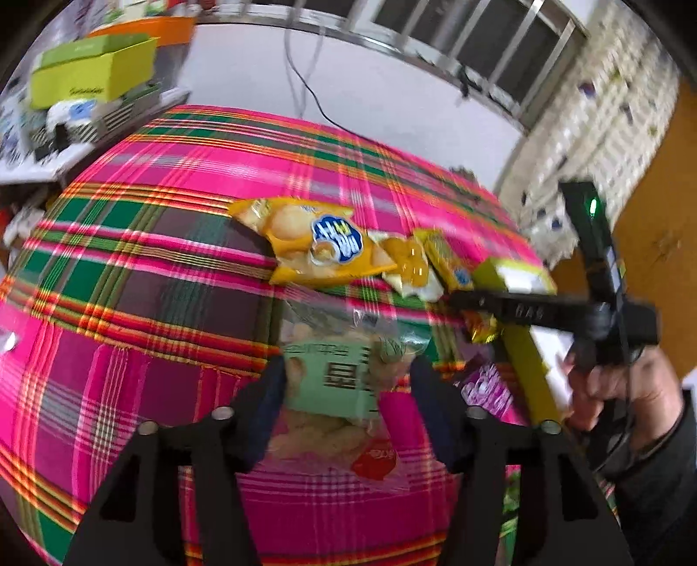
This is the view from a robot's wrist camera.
1. The point at (280,362) — depth? Answer in centimeters.
11
2. Give the depth of the point at (164,342) relative to the camera. Answer in centimeters.
13
3. Which is further into the scene, the point at (506,270) or the point at (165,174)?
point at (506,270)
4. Is the point at (199,151) set back farther from the camera than the point at (351,507)? (yes/no)
yes
5. Less than 33 centimeters from the camera: is that where the point at (127,261) is? (yes/no)
yes
6. Tell me the distance between the point at (280,362) and the point at (506,270). Answer in centimeters.
30
